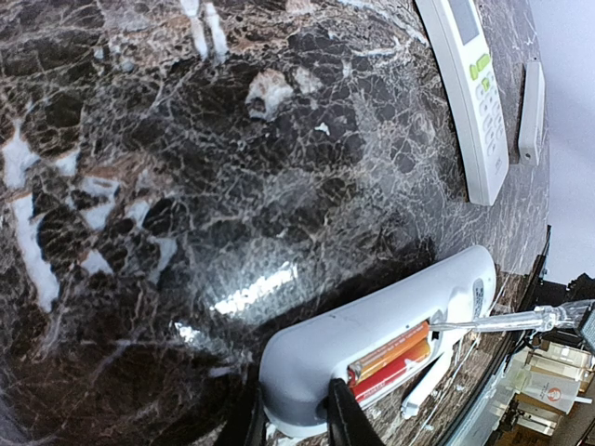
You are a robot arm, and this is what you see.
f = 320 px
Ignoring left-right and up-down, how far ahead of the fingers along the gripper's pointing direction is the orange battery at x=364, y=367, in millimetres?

6 mm

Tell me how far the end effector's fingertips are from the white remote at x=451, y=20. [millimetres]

172 mm

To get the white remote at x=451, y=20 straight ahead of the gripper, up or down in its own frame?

up

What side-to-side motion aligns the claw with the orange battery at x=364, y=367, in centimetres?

2.2 cm right

